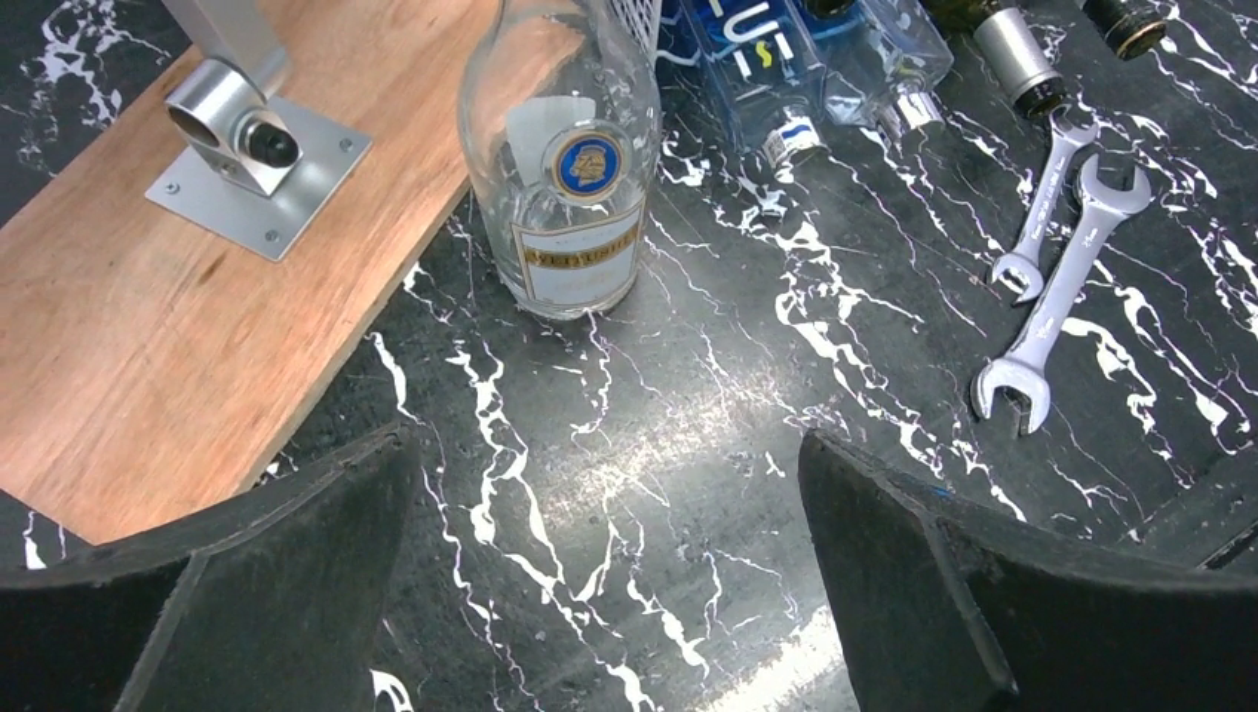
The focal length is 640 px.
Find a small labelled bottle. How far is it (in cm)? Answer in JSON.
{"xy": [557, 92], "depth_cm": 24.1}
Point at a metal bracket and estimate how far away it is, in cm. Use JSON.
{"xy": [264, 163], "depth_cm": 35.5}
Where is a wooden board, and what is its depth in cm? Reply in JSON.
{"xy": [177, 341], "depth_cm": 35.4}
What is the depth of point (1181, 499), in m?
0.36
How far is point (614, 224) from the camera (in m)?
0.29
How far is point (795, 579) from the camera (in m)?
0.33
